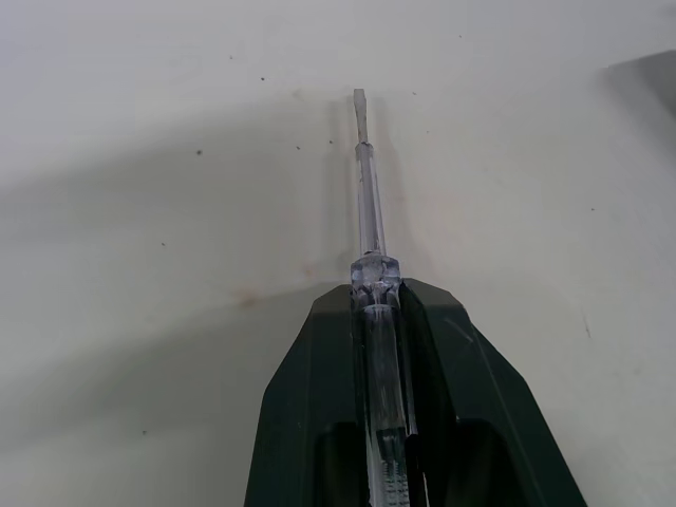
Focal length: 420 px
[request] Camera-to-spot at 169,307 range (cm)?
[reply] 10.6 centimetres.
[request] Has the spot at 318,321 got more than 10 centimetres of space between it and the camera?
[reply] No.
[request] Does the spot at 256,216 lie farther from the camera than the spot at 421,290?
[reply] Yes.
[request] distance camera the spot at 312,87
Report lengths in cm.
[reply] 14.7 centimetres.
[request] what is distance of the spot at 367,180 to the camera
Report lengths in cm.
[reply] 11.9 centimetres.
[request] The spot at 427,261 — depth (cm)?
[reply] 11.7 centimetres.
